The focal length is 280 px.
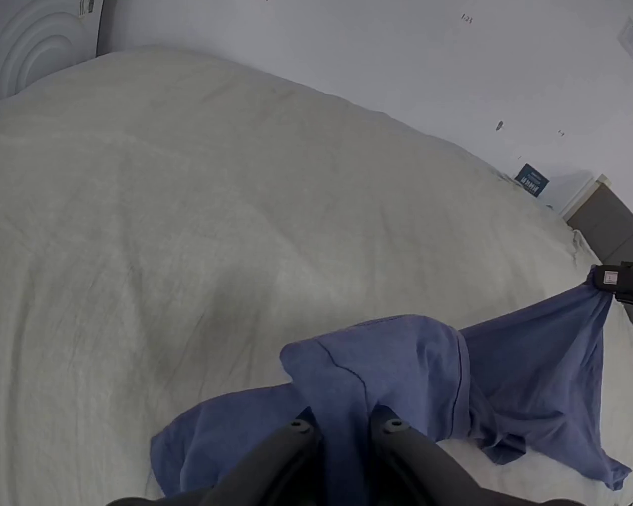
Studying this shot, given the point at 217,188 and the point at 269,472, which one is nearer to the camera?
the point at 269,472

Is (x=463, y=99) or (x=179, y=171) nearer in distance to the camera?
(x=179, y=171)

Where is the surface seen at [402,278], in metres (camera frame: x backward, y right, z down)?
(-0.334, 0.105, 0.030)

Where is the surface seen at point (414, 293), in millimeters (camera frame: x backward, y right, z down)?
(-324, 118, 48)

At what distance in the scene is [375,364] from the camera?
117mm

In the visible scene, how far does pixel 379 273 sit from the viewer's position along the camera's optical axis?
1.069ft

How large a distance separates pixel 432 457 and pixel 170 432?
155 mm

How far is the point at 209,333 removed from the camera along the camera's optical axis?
0.713 ft

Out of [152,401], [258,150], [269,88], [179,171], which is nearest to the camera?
[152,401]

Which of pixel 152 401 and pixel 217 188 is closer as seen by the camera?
pixel 152 401

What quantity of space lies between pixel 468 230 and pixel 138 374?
54.6 cm

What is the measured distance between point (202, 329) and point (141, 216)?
0.147m

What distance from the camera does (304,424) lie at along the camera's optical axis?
86 mm

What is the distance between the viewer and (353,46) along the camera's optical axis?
0.803 metres

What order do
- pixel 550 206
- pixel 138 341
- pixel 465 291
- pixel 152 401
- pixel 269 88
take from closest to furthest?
pixel 152 401 → pixel 138 341 → pixel 465 291 → pixel 269 88 → pixel 550 206

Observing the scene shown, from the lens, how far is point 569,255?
0.685m

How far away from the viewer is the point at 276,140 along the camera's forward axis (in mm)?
464

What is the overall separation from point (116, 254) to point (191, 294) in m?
0.090

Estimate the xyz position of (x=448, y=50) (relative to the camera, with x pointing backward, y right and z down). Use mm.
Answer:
(-751, 420, -716)

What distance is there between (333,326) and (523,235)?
638 mm

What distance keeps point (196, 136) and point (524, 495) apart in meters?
0.645

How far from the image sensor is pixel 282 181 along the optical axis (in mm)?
383

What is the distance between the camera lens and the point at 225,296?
244 mm
